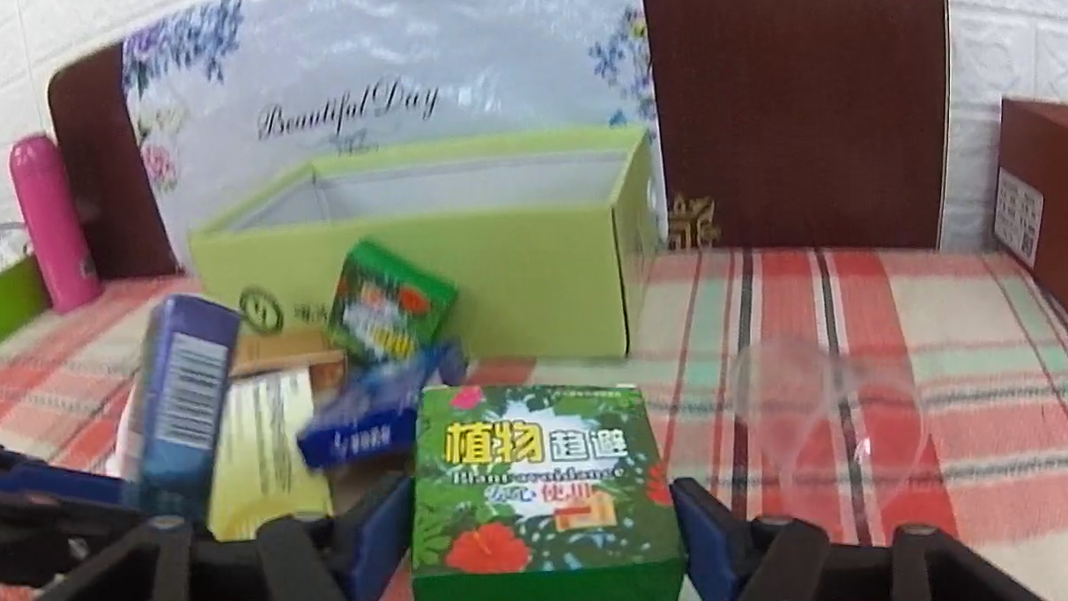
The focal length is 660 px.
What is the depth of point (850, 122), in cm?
39.3
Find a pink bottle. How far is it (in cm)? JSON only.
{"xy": [34, 164], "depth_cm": 51.6}
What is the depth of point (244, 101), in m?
0.490
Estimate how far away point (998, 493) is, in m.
0.220
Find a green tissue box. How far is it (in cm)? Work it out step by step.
Location: (544, 510)
Opposite edges: (414, 511), (668, 488)
Size in pixels = √((668 - 414)² + (511 - 488)²) = 255 px
Physical size ≈ 5.0 cm
Distance = focal length × physical size / size in pixels = 660 × 5.0 / 255 = 12.9 cm
